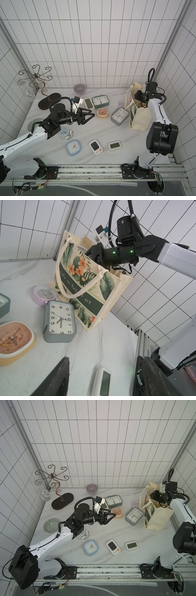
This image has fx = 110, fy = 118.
Prompt: Should the end effector go left or right so it's aligned with the cream leaf-printed canvas bag at (85, 288)?
Response: left

Prompt: If we only count the gripper's forward direction, how far is the cream leaf-printed canvas bag at (85, 288) from the fingertips (inches)? Round it. Just the number.
Response: 11

